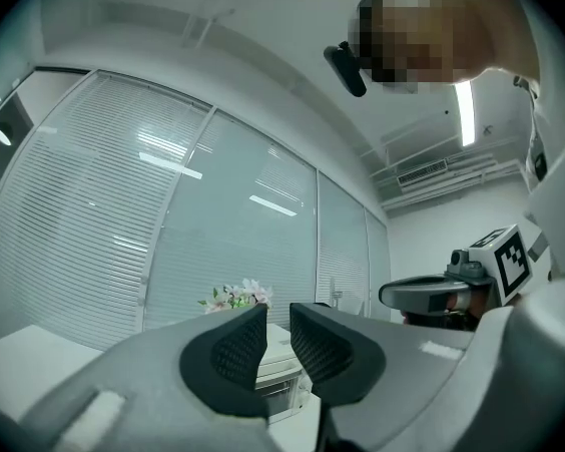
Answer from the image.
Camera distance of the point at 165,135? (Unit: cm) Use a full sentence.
The point at 165,135 lies at roughly 67.4 centimetres from the camera.

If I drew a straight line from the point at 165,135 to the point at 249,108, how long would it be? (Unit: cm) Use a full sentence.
A straight line from the point at 165,135 to the point at 249,108 would be 79.2 centimetres long.

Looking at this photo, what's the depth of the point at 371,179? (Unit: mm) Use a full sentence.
The point at 371,179 sits 2661 millimetres from the camera.

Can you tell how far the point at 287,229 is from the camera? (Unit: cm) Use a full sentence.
Measured from the camera, the point at 287,229 is 106.9 centimetres away.

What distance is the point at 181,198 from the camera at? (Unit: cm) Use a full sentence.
The distance from the camera to the point at 181,198 is 67.8 centimetres.

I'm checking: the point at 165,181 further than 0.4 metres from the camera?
yes

